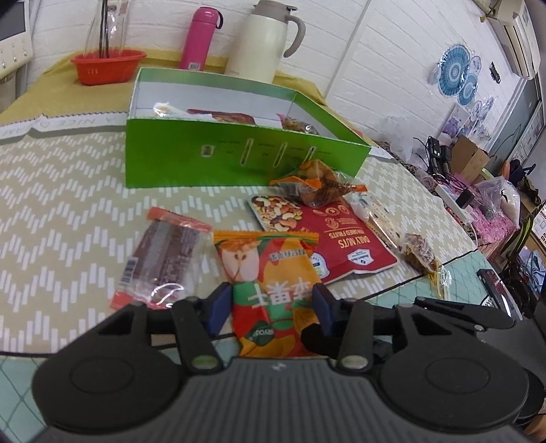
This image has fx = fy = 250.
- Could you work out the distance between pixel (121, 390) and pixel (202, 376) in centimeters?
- 2.1 cm
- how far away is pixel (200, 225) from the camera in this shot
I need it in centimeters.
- 19.6 cm
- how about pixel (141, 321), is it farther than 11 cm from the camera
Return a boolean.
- False
